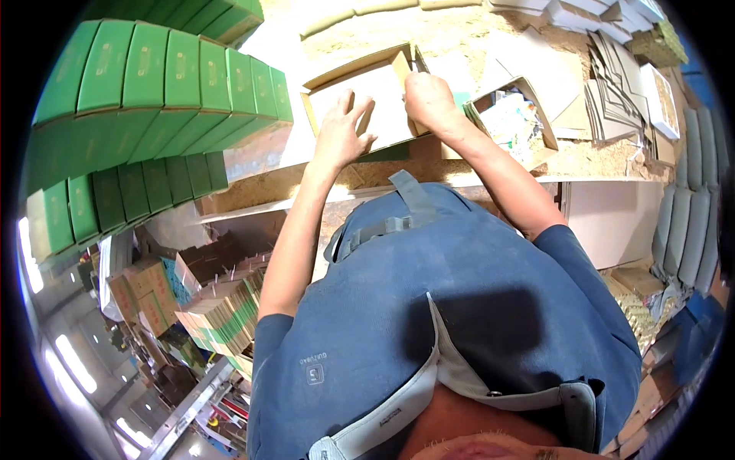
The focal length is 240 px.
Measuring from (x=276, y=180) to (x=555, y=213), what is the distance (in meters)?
0.91

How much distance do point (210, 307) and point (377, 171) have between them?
94.3cm

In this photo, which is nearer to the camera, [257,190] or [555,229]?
[555,229]

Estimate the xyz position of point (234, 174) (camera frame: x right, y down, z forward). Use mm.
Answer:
(-523, -191, 728)

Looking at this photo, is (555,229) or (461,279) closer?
(461,279)

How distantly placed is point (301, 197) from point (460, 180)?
486 mm

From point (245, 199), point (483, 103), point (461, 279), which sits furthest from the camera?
point (245, 199)

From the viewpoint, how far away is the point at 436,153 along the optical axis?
0.69 metres

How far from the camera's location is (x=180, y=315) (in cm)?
85.7

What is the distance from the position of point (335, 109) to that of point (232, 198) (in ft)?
2.37

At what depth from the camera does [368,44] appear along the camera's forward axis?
52.0cm

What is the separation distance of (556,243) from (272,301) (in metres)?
0.42

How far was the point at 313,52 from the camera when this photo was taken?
55.2 cm

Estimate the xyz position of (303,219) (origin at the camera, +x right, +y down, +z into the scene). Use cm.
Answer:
(-11.5, -1.1, 35.1)

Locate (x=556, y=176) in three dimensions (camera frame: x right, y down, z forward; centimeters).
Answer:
(56.6, -16.0, 57.1)

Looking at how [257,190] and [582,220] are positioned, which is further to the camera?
[582,220]

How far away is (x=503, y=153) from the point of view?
1.021ft

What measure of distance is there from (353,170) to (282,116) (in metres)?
0.31

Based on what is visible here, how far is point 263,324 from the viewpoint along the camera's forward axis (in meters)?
0.29

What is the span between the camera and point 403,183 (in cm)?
35.2

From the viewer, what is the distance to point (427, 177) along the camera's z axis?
0.72 meters

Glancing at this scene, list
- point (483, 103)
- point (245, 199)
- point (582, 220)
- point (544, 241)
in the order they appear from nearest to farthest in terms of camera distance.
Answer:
point (544, 241) < point (483, 103) < point (245, 199) < point (582, 220)

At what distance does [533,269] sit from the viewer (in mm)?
169
